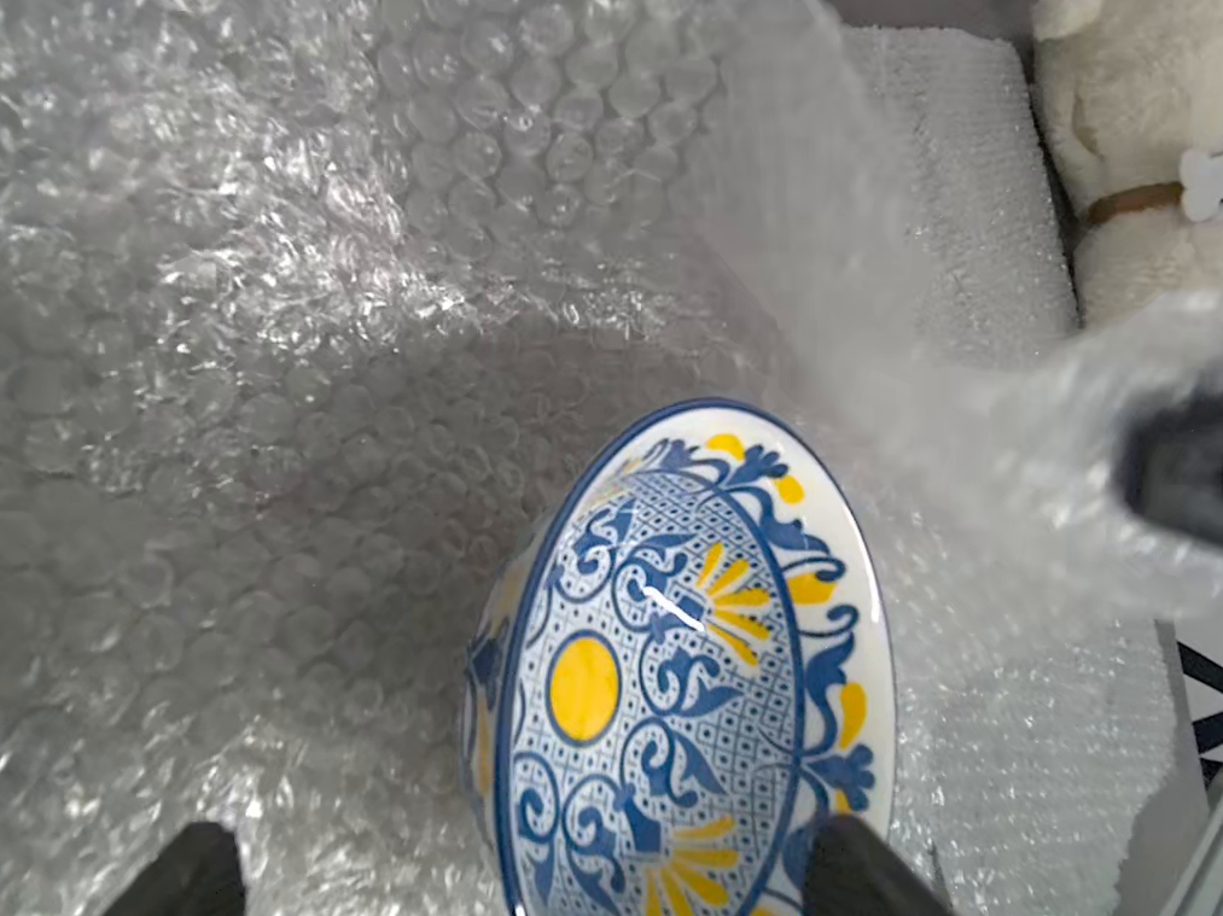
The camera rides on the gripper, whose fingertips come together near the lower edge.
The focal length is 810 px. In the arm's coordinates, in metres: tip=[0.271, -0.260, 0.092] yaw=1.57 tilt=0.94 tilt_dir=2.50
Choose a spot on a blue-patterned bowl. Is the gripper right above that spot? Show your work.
Blue-patterned bowl: at (675, 699)
Where the gripper would land: (251, 779)
Error right in the image ≈ 0.095 m
Error up in the image ≈ 0.010 m
Image right, in the arm's axes = (cos(yaw), sin(yaw)) = (cos(1.57), sin(1.57)) = (0.001, 1.000)
Image up, in the arm's axes = (-sin(yaw), cos(yaw)) = (-1.000, 0.001)
Move = error right * image right + error up * image up = 0.095 * (0.001, 1.000) + 0.010 * (-1.000, 0.001) = (-0.010, 0.095) m
Goal = tip + move = (0.271, -0.260) + (-0.010, 0.095) = (0.261, -0.165) m
Length of the move = sqrt((-0.010)^2 + 0.095^2) = 0.096 m
Lined up (within 0.02 m)? 0.096 >= 0.02, so no
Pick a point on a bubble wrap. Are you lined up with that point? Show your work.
Bubble wrap: at (192, 161)
Where the gripper would land: (251, 779)
Error right in the image ≈ -0.022 m
Error up in the image ≈ 0.108 m
Image right, in the arm's axes = (cos(yaw), sin(yaw)) = (cos(1.57), sin(1.57)) = (0.001, 1.000)
Image up, in the arm's axes = (-sin(yaw), cos(yaw)) = (-1.000, 0.001)
Move = error right * image right + error up * image up = -0.022 * (0.001, 1.000) + 0.108 * (-1.000, 0.001) = (-0.108, -0.022) m
Goal = tip + move = (0.271, -0.260) + (-0.108, -0.022) = (0.163, -0.282) m
Length of the move = sqrt((-0.108)^2 + (-0.022)^2) = 0.110 m
Lined up (within 0.02 m)? 0.110 >= 0.02, so no
